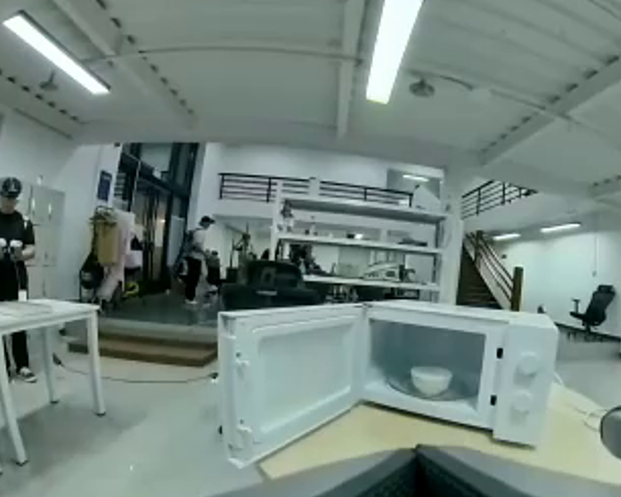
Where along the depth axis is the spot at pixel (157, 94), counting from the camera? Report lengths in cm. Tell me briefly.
Measured from the camera, the spot at pixel (157, 94) is 319.3 cm away.
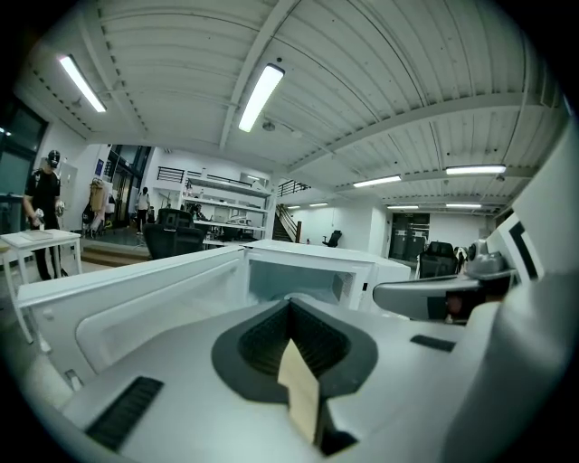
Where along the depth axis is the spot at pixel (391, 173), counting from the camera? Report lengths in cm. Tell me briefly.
Measured from the camera, the spot at pixel (391, 173) is 303.4 cm away.
